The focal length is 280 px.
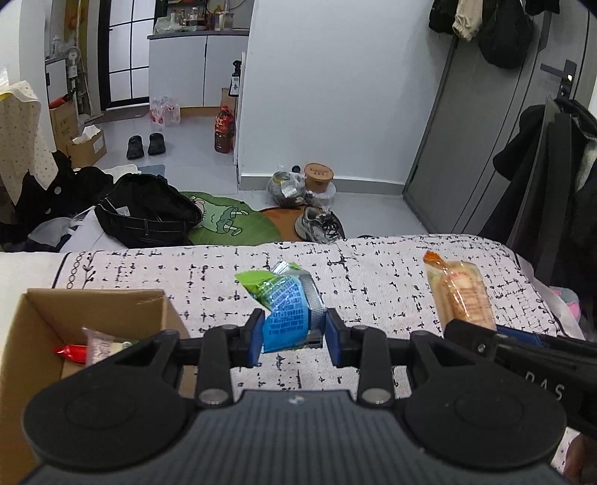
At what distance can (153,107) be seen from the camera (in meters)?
1.836

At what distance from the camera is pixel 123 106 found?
2.206 metres

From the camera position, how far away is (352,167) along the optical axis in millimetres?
1393

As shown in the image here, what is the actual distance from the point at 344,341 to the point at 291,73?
1.221 metres

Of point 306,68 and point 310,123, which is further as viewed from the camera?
point 310,123

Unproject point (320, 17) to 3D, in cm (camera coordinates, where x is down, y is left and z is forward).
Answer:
(-94.9, -10.5, 84.2)

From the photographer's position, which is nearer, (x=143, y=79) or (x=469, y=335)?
(x=469, y=335)

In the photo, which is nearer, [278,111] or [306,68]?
[306,68]

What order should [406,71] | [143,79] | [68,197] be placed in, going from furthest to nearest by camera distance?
[143,79]
[406,71]
[68,197]

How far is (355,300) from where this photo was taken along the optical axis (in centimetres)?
33.5

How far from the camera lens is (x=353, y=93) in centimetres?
111.7

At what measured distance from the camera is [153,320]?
0.209 meters

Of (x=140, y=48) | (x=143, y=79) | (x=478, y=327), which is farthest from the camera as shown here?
(x=143, y=79)

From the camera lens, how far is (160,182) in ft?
3.081

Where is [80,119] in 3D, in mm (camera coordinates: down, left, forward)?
(-1276, 2124, 1907)

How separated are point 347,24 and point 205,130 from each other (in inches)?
50.75

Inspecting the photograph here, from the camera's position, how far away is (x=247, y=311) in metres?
0.308

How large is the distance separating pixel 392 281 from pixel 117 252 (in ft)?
1.249

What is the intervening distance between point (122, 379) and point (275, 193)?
1.169 meters

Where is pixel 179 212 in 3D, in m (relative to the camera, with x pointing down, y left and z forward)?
(-0.132, 0.417, 0.940)

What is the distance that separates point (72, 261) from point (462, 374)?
437 mm

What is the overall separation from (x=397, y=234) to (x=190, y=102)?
193.8cm

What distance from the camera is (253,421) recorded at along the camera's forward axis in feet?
0.167
